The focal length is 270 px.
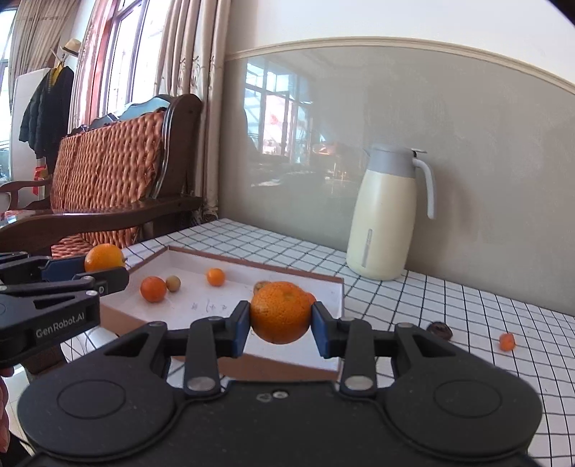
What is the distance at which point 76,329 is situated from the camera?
4.06 inches

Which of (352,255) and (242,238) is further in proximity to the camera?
(242,238)

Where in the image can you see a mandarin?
(153, 288)

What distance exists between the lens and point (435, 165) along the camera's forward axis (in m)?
0.527

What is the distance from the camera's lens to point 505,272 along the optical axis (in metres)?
0.479

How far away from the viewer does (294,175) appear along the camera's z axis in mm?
732

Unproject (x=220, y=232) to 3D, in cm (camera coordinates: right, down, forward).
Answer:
(-16.8, -3.2, 72.0)

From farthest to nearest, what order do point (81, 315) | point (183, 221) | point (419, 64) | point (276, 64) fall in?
point (183, 221), point (276, 64), point (419, 64), point (81, 315)

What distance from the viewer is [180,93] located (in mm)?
770

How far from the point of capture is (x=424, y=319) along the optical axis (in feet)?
1.324

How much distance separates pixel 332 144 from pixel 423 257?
365 mm

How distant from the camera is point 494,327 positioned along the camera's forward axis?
14.44 inches

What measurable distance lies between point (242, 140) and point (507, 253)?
81.3cm

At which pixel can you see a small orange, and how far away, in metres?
[216, 277], 0.447 metres

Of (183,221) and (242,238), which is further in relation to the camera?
(183,221)

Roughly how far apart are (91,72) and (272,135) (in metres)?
1.815

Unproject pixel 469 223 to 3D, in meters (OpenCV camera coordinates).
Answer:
(0.434, -0.048, 0.512)

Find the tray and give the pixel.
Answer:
(338, 298)

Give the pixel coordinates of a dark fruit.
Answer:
[440,329]

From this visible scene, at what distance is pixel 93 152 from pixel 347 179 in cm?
116.7

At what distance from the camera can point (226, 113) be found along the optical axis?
2.625 feet
